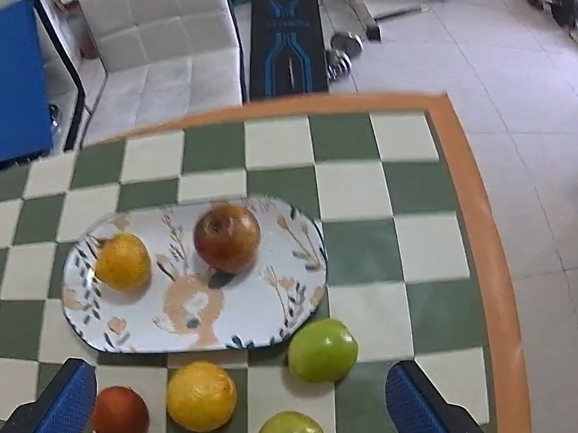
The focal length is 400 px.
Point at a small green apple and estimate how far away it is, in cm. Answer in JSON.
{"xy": [323, 350], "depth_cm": 31.5}
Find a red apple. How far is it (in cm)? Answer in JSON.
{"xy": [226, 237], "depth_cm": 35.6}
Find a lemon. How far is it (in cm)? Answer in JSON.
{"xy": [201, 391], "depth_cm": 31.3}
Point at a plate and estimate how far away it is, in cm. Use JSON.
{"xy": [194, 306], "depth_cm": 39.1}
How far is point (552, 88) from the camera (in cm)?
131.0
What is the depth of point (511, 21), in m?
1.539
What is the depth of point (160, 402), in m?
0.364
